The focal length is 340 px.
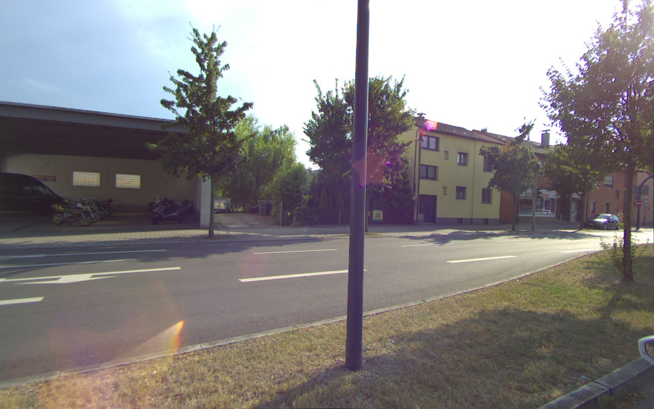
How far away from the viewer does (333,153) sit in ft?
62.6

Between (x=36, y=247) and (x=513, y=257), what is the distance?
1432cm

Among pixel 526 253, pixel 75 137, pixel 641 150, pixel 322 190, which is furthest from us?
pixel 322 190

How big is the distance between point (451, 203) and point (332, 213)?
1142 centimetres

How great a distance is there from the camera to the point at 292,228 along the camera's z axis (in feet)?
58.9

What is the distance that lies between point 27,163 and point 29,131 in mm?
12399

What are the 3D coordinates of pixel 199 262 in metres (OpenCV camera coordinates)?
(-3.10, 1.28, 8.00)

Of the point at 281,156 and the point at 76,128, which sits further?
the point at 281,156

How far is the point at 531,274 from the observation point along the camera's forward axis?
6.91m

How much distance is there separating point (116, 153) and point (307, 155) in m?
20.9

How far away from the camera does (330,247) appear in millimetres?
11661

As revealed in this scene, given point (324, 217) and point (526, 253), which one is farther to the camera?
point (324, 217)

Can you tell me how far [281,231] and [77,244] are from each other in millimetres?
8121

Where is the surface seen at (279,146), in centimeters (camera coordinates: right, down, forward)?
(-423, -490, 2817)

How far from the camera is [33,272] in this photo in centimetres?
680

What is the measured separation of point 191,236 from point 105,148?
17.0 m

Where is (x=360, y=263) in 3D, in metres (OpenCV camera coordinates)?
(0.78, 1.38, 8.49)

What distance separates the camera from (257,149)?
27340 mm

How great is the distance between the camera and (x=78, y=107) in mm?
14486

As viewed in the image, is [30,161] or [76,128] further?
[30,161]

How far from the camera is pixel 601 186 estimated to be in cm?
4103

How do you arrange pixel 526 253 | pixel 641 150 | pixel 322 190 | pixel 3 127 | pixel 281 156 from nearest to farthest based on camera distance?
1. pixel 641 150
2. pixel 526 253
3. pixel 3 127
4. pixel 322 190
5. pixel 281 156

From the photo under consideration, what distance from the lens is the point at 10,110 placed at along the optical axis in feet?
44.3
